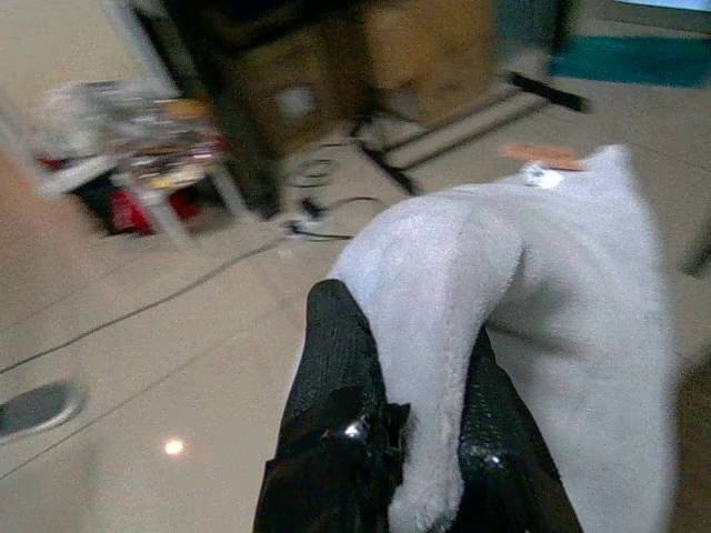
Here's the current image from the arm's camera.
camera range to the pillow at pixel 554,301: 10.2 cm
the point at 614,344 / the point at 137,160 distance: 128.4 cm
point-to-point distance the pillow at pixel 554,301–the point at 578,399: 2.5 cm
